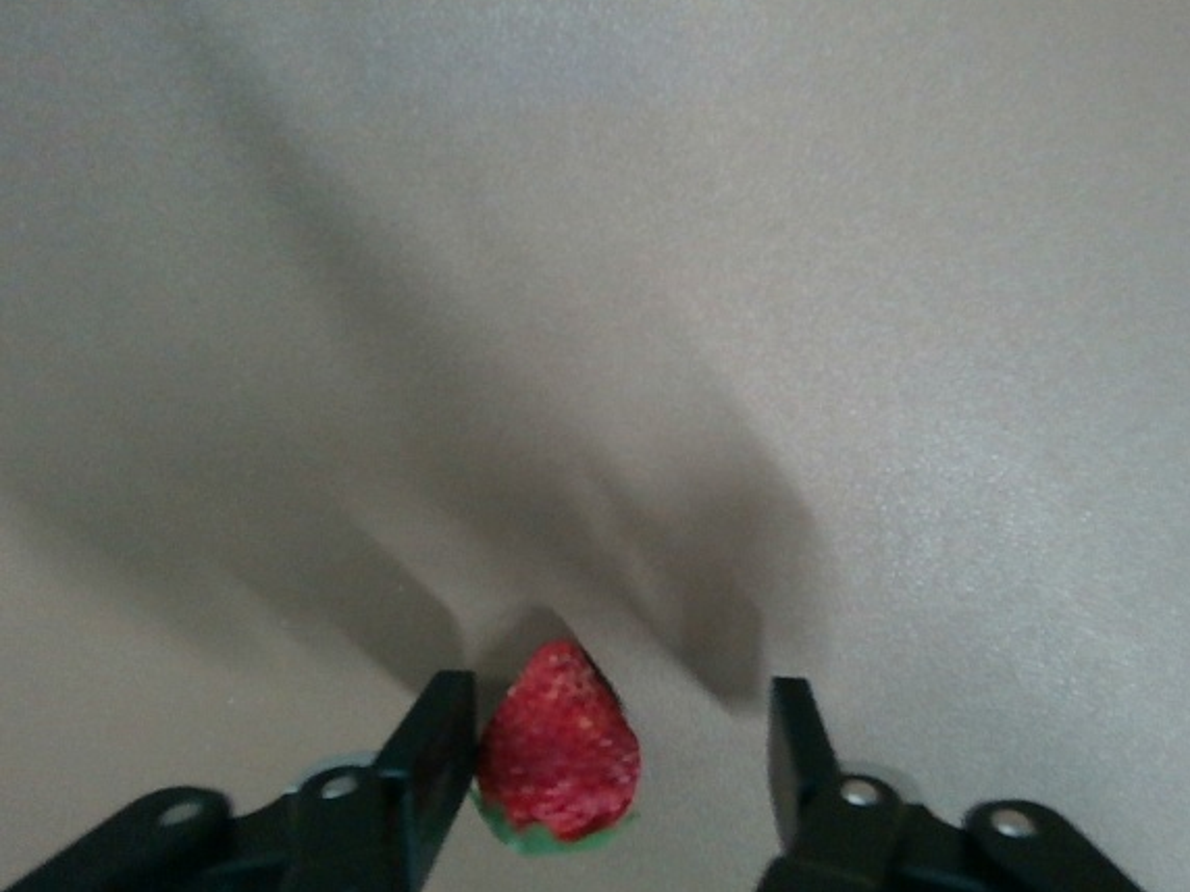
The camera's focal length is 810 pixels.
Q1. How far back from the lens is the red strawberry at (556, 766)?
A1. about 14.6 cm

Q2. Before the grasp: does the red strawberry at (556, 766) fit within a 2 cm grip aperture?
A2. no

